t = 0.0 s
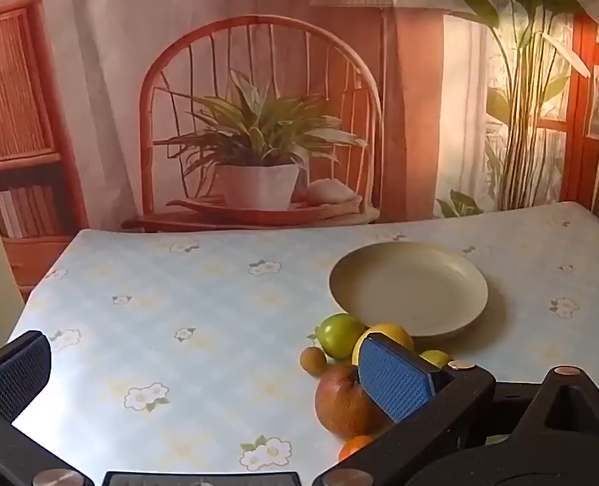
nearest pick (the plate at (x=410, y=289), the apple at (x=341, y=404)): apple
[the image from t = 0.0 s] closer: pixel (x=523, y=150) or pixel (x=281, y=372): pixel (x=281, y=372)
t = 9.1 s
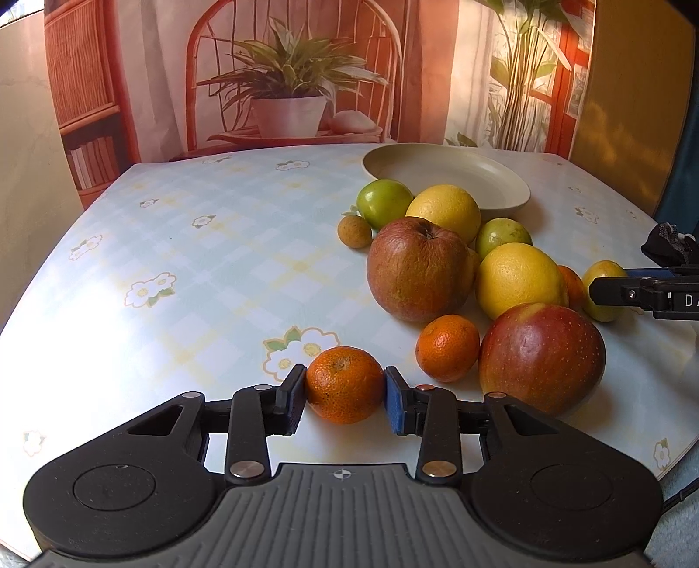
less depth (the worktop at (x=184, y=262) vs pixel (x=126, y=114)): worktop at (x=184, y=262)
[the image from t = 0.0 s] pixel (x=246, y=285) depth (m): 0.625
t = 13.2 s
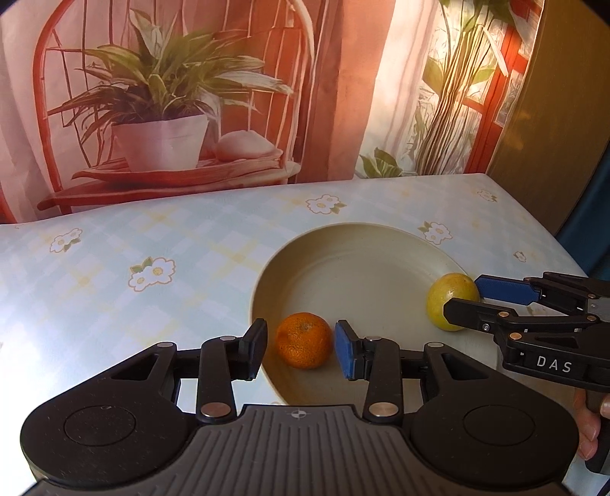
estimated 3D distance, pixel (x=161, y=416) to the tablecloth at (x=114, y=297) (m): 0.196
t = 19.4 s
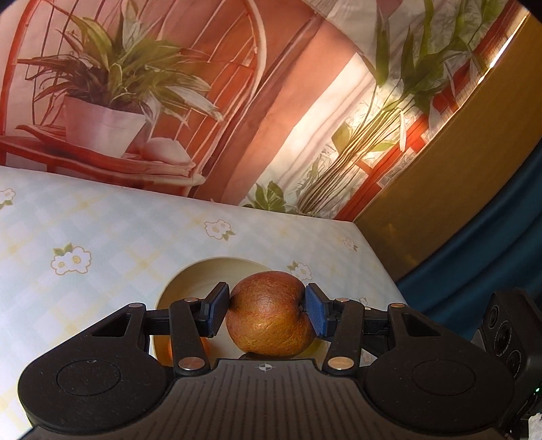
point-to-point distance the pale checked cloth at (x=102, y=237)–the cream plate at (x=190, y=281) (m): 0.111
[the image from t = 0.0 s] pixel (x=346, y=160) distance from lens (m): 0.831
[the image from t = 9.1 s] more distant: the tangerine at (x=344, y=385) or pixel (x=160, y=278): pixel (x=160, y=278)
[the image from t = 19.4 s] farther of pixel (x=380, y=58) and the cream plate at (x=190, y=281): pixel (x=380, y=58)
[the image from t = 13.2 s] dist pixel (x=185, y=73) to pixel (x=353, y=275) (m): 0.316
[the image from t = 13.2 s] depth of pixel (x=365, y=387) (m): 0.177
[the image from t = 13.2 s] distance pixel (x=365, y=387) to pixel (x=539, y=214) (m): 0.763
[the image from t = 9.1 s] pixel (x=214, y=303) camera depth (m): 0.215
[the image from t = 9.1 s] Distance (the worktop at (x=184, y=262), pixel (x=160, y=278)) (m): 0.025
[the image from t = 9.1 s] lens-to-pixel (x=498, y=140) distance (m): 0.633
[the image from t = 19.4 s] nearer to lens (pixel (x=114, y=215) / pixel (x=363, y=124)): pixel (x=114, y=215)
